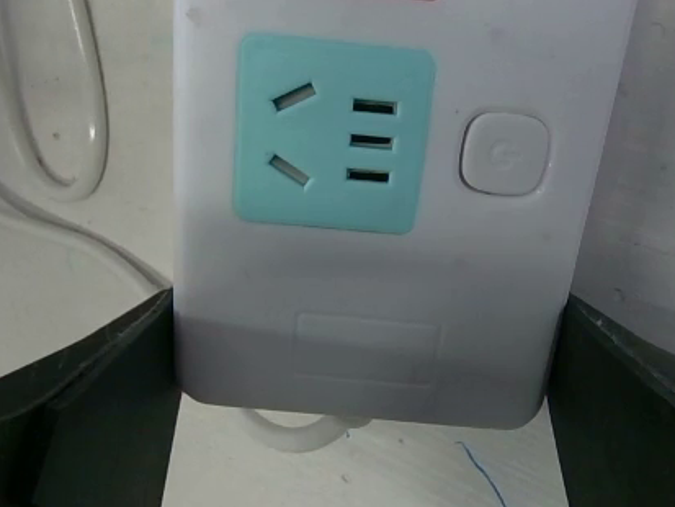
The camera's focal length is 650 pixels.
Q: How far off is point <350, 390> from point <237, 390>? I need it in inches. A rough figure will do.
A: 1 inch
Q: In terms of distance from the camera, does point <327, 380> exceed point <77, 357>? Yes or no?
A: yes
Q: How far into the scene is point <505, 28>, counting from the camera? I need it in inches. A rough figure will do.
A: 4 inches
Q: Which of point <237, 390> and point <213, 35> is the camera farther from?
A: point <237, 390>
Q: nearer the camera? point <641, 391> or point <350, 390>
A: point <641, 391>
